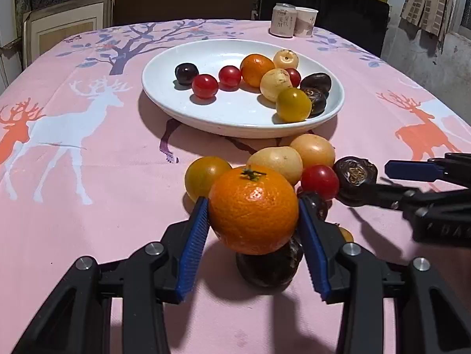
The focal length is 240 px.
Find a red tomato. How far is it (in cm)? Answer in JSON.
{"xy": [318, 178], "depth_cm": 17.9}
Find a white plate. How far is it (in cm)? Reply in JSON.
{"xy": [239, 114], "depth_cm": 26.6}
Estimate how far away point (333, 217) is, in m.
0.179
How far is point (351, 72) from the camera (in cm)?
45.5
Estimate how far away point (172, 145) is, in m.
0.223
